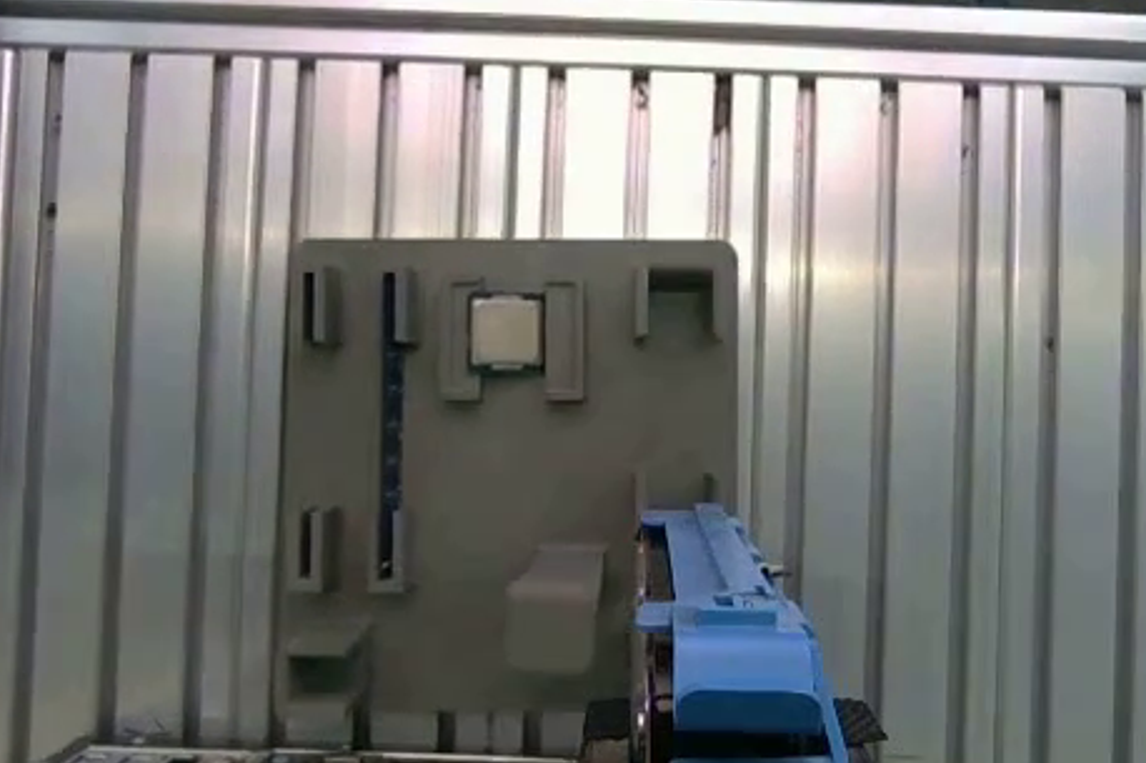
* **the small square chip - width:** 3.3 cm
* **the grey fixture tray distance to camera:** 45.8 cm
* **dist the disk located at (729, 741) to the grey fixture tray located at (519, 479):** 34.3 cm
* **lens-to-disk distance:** 12.3 cm
